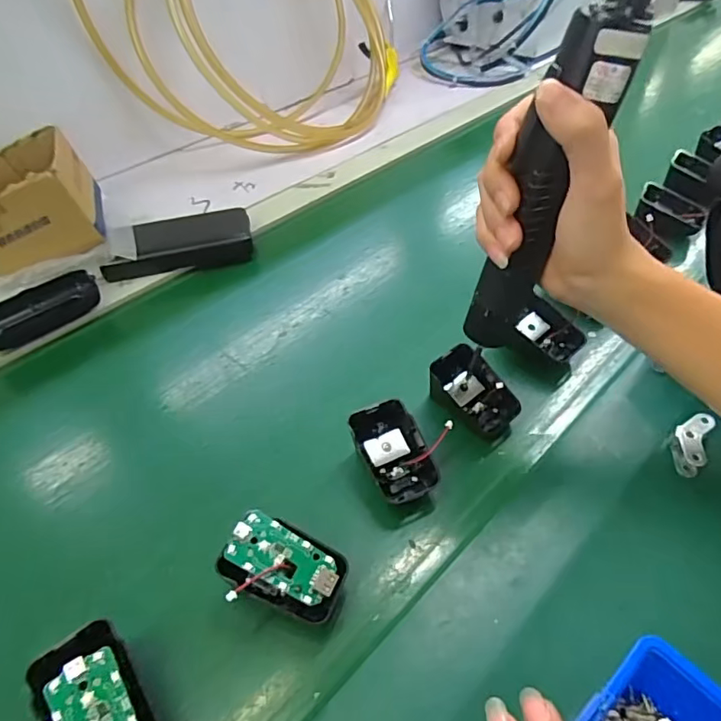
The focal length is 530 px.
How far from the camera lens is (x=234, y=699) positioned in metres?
0.280

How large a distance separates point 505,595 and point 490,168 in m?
0.247

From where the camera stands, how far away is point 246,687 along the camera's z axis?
0.935ft

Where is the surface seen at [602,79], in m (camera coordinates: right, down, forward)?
(0.117, -0.135, 0.254)

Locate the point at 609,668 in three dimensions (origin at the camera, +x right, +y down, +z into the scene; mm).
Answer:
(130, 162, 277)

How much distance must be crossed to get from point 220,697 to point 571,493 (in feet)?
0.822

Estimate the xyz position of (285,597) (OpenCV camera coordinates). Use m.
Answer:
(-0.042, 0.134, 0.297)

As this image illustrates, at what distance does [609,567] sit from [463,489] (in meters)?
0.099

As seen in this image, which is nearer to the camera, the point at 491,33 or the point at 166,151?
the point at 166,151

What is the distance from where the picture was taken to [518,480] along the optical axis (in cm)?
37.3

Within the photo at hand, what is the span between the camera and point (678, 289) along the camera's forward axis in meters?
0.302

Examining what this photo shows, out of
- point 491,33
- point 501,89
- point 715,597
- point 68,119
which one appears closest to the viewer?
point 715,597

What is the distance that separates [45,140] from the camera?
596mm

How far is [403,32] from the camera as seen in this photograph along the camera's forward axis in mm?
1288

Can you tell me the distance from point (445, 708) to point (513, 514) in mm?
126

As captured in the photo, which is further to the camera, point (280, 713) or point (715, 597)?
point (715, 597)

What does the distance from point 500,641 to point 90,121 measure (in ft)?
2.480

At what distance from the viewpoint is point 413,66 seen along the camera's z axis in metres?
1.024

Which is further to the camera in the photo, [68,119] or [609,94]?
[68,119]

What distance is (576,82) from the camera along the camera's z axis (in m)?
0.259

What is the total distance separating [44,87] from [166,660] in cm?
66.6

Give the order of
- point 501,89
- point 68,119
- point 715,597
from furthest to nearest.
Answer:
point 501,89, point 68,119, point 715,597

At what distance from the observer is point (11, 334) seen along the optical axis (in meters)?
0.485
